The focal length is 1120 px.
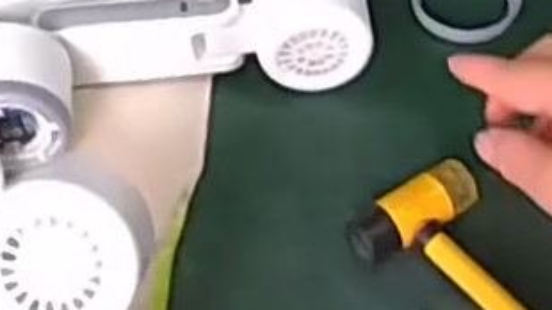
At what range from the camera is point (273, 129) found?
1.879 ft

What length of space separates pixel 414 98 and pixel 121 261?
0.25m

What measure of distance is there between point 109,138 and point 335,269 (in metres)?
0.14

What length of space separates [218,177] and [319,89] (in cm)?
7.1

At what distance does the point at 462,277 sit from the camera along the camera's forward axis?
1.619ft

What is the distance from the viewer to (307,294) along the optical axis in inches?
20.00

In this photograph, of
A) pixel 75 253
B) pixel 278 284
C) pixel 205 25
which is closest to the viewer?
pixel 75 253

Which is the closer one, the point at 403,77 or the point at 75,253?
the point at 75,253

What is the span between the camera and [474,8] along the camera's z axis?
2.026ft

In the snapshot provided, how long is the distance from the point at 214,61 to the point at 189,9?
3.2 cm

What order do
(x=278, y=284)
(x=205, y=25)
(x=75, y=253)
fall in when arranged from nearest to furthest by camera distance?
(x=75, y=253), (x=278, y=284), (x=205, y=25)

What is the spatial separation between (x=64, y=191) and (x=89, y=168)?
0.18 metres

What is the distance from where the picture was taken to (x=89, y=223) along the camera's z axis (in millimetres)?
369

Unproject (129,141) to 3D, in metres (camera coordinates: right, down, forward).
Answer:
(-0.074, -0.007, 0.561)

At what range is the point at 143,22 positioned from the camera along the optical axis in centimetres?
56.5

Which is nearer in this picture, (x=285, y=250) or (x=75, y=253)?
(x=75, y=253)

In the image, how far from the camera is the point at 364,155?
563 millimetres

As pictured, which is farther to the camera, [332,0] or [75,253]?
[332,0]

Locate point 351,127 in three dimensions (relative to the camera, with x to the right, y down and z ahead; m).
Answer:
(0.039, -0.014, 0.572)

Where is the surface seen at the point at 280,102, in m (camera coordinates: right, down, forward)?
(0.002, -0.027, 0.582)

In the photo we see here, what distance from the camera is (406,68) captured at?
1.918 ft

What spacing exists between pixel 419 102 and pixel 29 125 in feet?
0.64

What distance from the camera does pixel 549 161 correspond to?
0.42 metres
